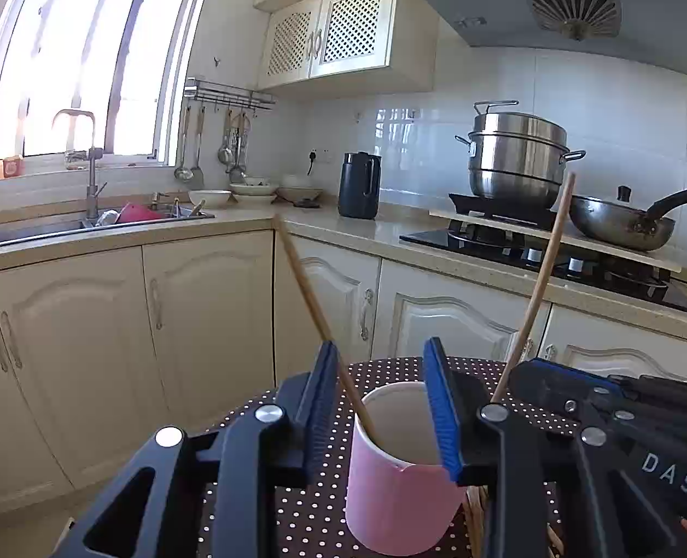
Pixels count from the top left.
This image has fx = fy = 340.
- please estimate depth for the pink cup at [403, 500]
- 151 millimeters.
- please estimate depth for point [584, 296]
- 506 millimeters.
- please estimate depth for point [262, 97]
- 1425 millimeters.
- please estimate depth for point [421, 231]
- 943 millimeters.
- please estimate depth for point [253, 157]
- 1502 millimeters.
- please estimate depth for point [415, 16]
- 947 millimeters.
